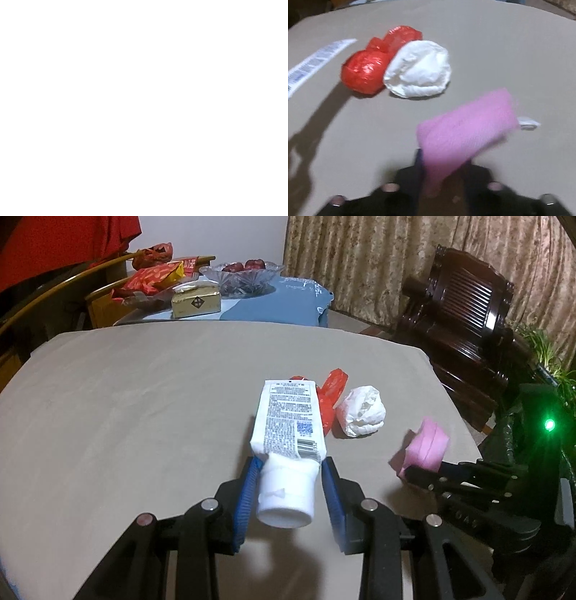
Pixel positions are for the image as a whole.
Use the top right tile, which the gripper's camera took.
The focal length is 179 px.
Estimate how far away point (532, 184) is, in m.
0.109
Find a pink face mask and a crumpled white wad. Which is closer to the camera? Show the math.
Pink face mask: at (465, 131), depth ≈ 10.3 cm
Crumpled white wad: at (419, 72), depth ≈ 15.2 cm
Compare the depths: 10.3 < 15.2
Closer: pink face mask
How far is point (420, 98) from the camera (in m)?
0.173
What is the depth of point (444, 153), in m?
0.102
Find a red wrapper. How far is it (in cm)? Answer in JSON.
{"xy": [366, 70], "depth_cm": 16.5}
